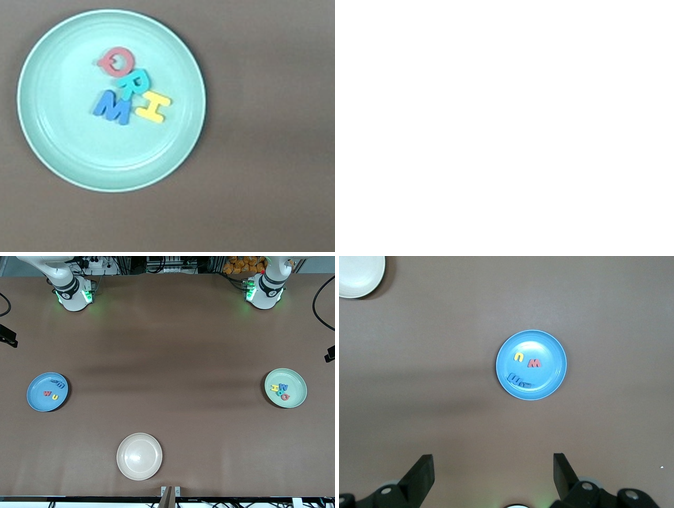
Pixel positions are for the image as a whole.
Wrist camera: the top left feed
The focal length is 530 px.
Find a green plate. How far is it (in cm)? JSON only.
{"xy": [52, 131], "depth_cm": 57.9}
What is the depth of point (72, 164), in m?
0.585
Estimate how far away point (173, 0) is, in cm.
56.6
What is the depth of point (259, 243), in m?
0.629
